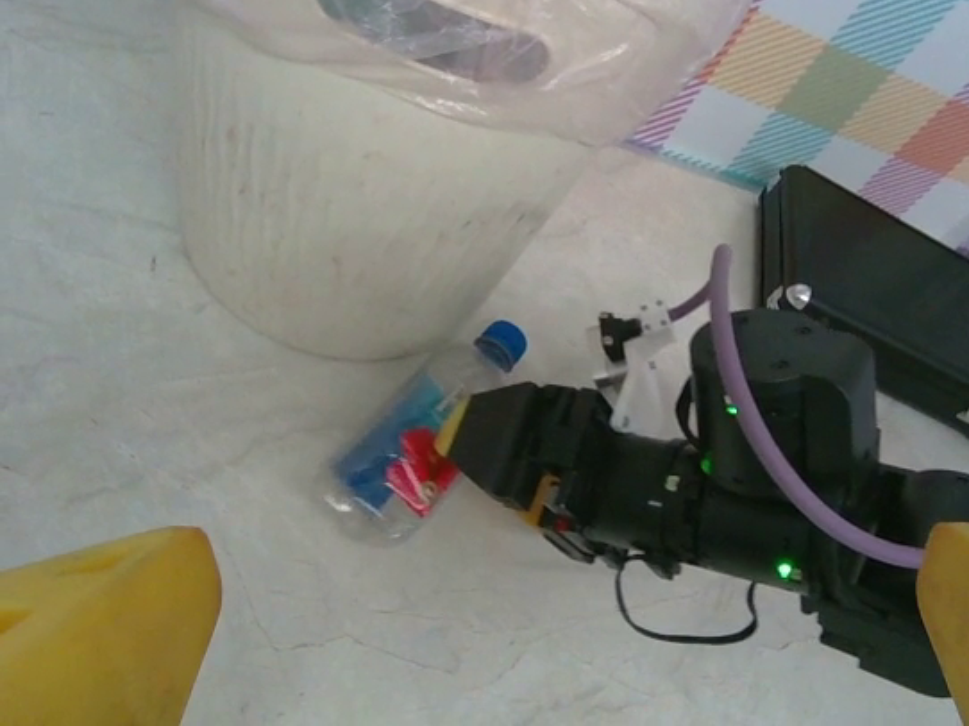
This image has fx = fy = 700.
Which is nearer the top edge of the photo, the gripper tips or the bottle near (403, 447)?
the bottle near (403, 447)
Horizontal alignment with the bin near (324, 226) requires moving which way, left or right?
left
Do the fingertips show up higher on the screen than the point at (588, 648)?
yes
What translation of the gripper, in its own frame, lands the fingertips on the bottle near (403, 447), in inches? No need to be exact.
3 in to the left, 7 in down, 10 in forward
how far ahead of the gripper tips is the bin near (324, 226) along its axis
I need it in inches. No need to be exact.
roughly 10 in
